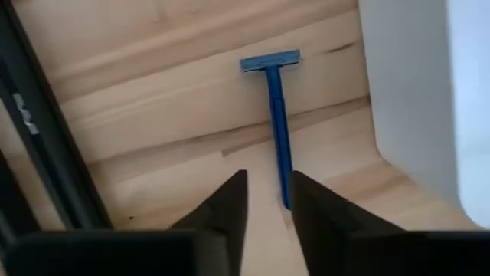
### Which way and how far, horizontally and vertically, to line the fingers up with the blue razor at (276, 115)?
right 0.9 centimetres / up 1.4 centimetres

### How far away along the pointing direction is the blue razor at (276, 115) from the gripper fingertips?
6.9 centimetres

